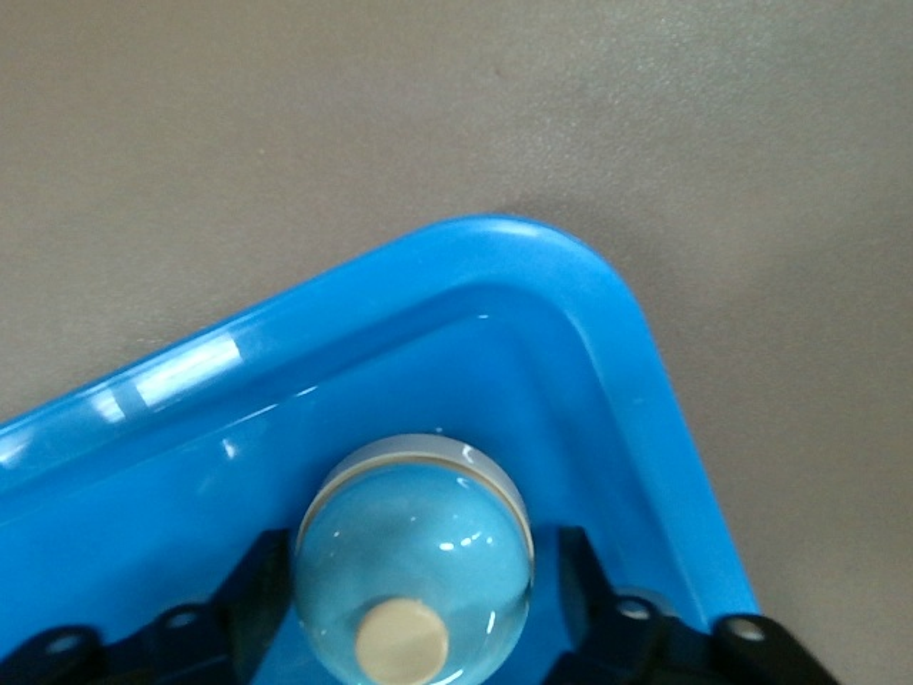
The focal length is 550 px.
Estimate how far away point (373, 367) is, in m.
0.147
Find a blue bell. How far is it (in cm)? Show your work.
Location: (414, 557)
Edge pixels: (293, 559), (534, 559)
Span in pixels = 534 - 293 = 241 px
Real span ≈ 5.5 cm
Depth = focal length · real span / span in pixels = 550 · 5.5 / 241 = 12.6 cm
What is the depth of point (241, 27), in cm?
13.8
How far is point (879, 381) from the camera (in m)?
0.148
